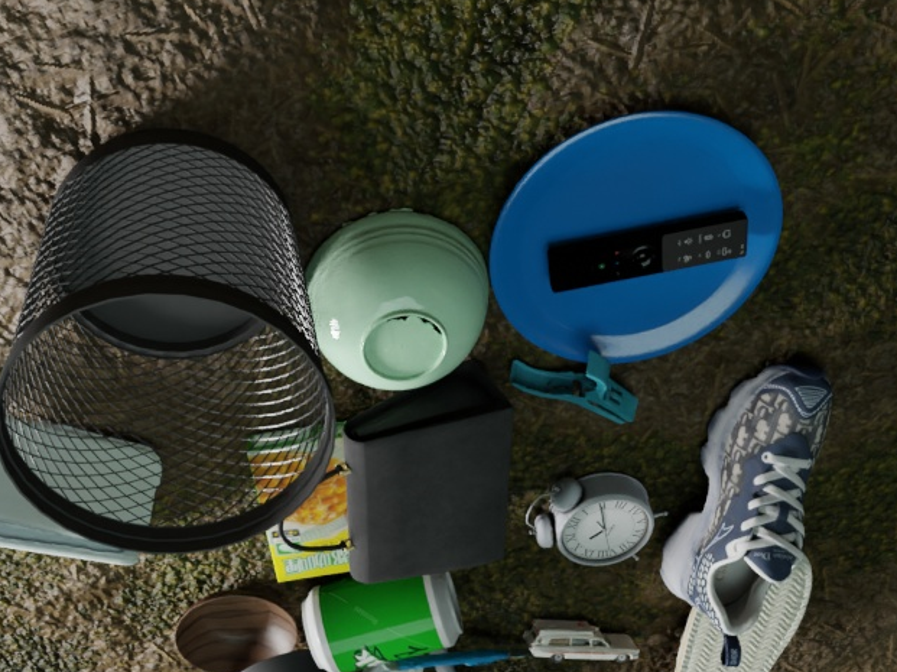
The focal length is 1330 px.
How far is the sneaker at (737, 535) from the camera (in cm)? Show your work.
Edge pixels: (823, 376), (719, 660)
True span across the view ~ 26.5 cm
Span in the image = sqrt((823 - 719)**2 + (660 - 376)**2) = 302 px
Depth = focal length * true span / span in the image = 1330 * 26.5 / 302 = 116.7 cm
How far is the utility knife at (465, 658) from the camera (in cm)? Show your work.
Edge pixels: (384, 663), (526, 655)
True span across the view ~ 14.2 cm
Span in the image = sqrt((526 - 384)**2 + (663 - 655)**2) = 142 px
Depth = focal length * true span / span in the image = 1330 * 14.2 / 142 = 133.0 cm
